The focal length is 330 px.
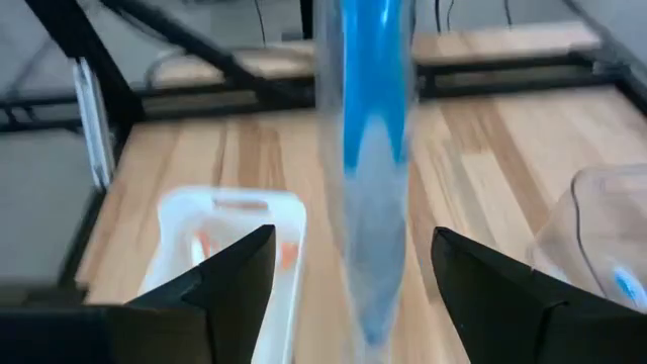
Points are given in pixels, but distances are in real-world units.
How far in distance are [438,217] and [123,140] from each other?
17.13 inches

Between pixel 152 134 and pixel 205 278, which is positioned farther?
pixel 152 134

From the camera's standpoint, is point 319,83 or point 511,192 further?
point 319,83

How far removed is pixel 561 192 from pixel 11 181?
2.298ft

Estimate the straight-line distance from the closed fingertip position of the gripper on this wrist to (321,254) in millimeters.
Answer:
250

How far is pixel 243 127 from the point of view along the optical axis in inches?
18.58

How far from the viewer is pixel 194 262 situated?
33.9cm

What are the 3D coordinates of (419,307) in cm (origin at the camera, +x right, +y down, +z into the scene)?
(9.0, 11.9, 31.4)

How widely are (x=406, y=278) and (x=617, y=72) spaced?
45.6 centimetres

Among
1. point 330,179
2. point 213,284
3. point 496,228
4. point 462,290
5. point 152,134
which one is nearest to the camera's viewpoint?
point 213,284

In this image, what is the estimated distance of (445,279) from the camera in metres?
0.095

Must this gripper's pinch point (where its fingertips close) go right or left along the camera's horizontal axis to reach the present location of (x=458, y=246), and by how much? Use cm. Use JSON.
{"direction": "right", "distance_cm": 2.5}

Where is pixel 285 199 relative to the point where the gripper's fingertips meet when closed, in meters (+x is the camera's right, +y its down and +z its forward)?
(-0.047, -0.004, 0.197)

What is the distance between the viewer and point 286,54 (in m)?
0.570

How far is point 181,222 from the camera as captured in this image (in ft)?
1.043

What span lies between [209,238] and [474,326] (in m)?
0.308

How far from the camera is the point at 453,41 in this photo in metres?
0.570

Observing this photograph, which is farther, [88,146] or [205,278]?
[88,146]

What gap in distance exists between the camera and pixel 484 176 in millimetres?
402

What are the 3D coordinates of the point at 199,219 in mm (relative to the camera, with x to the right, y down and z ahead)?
(-125, 36, 329)

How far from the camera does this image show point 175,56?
572mm

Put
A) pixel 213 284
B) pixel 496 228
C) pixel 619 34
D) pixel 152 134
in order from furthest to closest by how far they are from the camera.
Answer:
pixel 619 34 → pixel 152 134 → pixel 496 228 → pixel 213 284

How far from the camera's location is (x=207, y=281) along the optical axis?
0.067 metres

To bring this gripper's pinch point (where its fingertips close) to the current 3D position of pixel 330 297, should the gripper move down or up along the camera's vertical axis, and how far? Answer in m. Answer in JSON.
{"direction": "down", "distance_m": 0.093}

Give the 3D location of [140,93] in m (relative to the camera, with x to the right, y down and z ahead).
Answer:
(-0.282, -0.138, 0.498)

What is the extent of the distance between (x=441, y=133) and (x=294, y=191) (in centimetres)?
21.4

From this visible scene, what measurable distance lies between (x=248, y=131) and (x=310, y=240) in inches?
7.65
